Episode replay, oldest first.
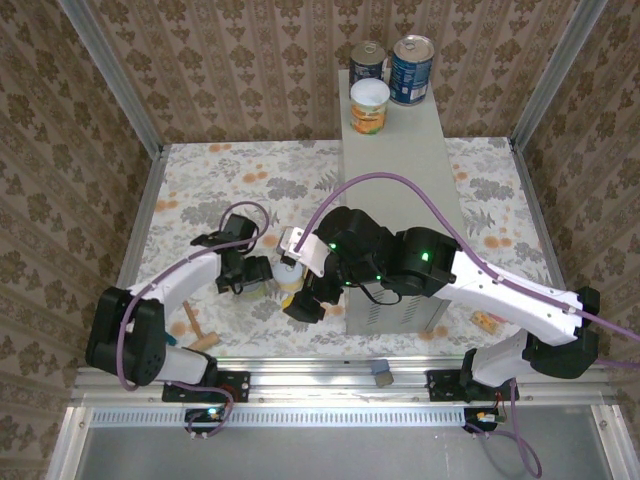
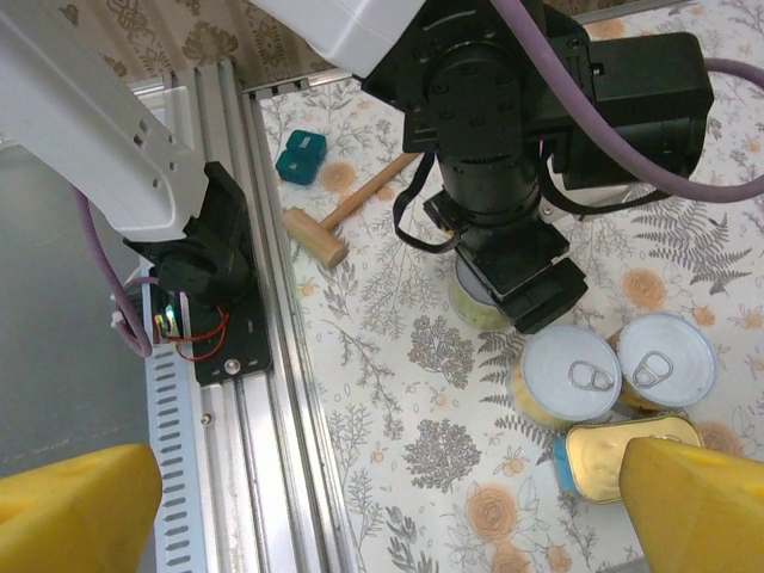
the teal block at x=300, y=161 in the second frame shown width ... 4.1 centimeters.
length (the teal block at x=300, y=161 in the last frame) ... 6.0 centimeters.
